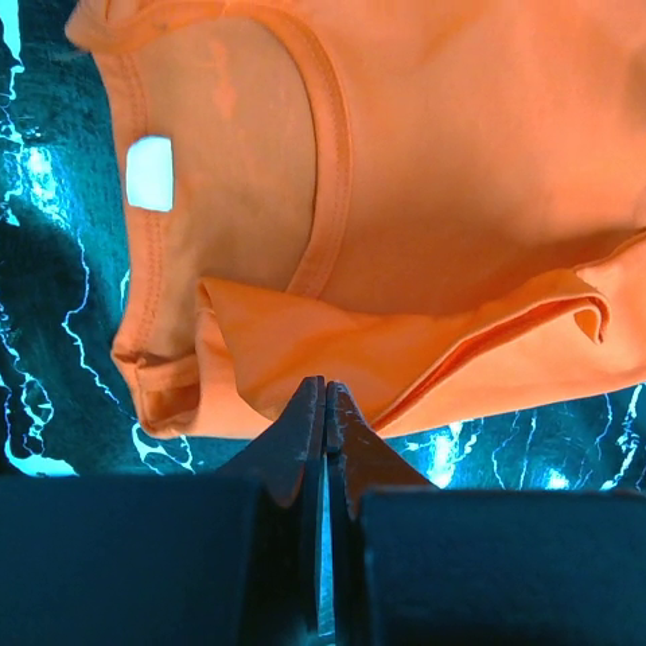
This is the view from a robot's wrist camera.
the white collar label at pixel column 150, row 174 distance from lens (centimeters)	20.1
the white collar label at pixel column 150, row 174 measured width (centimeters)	1.8
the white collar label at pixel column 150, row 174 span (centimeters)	2.8
